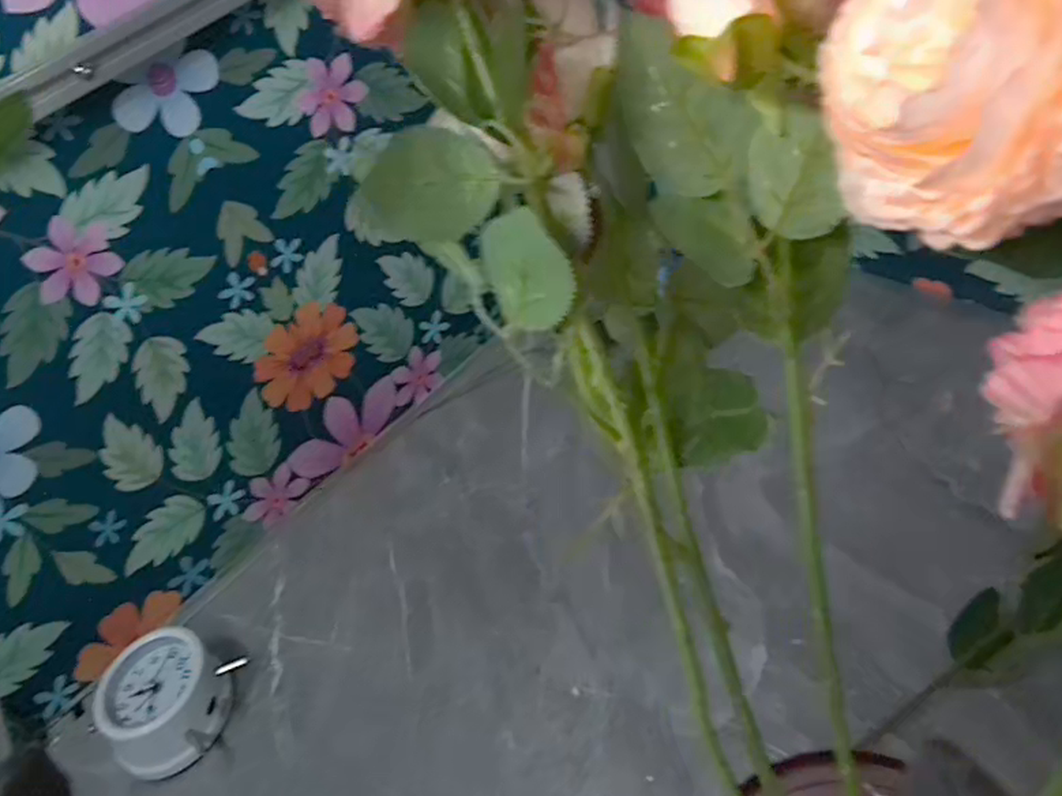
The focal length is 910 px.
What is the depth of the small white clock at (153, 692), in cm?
64.0
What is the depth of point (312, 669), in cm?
66.5
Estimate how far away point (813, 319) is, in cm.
28.4
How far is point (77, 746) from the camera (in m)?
0.69
